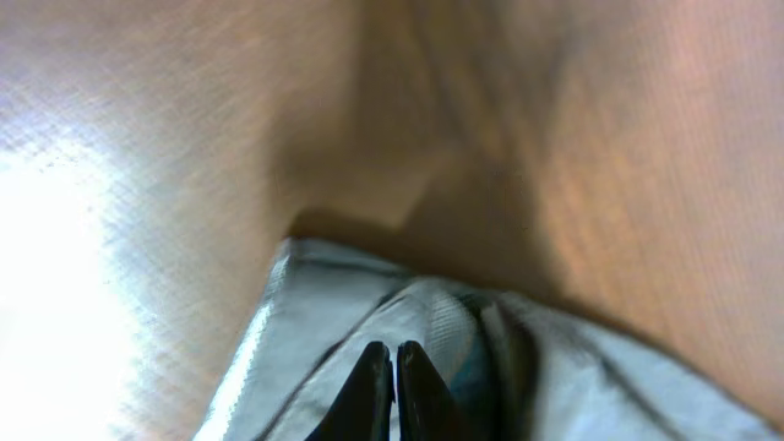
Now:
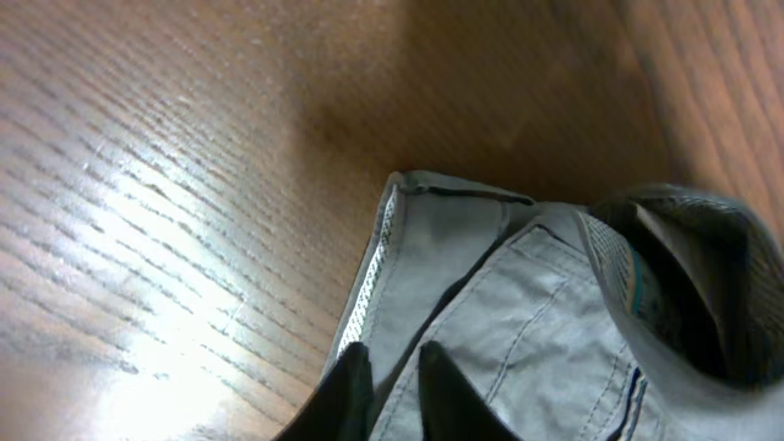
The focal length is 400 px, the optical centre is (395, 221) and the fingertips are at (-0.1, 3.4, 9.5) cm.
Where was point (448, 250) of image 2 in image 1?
[328, 316]
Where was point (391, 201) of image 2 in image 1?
[283, 263]
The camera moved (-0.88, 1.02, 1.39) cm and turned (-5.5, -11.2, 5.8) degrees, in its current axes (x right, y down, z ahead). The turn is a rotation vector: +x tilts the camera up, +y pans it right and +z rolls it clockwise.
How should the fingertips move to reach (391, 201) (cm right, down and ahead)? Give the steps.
Same point in image 1: (283, 263)
Lens distortion: small
Without the rotation = (283, 263) rotated by (5.5, 11.2, -5.8) degrees = (367, 230)
Parallax in y = 230 - 201 = 29 px
Pixels from centre = 230 - 221 = 9 px
Depth = (focal length × move down - pixels from centre × move ahead) / parallax = (400 × 1.02 - 9 × 1.39) / 29 = (408 - 12.51) / 29 = 395.49 / 29 = 13.6 cm
Right of the camera = (x - centre x) × depth / focal length = (391 - 395) × 13.6 / 400 = -0.1 cm
Down from the camera = (y - centre y) × depth / focal length = (201 - 221) × 13.6 / 400 = -0.7 cm
Offset = (right, down, depth) - fingertips = (-0.1, -0.7, 13.6) - (-0.1, 3.4, 9.5) = (0.0, -4.1, 4.1) cm
Would closing now pinch that exact spot? no
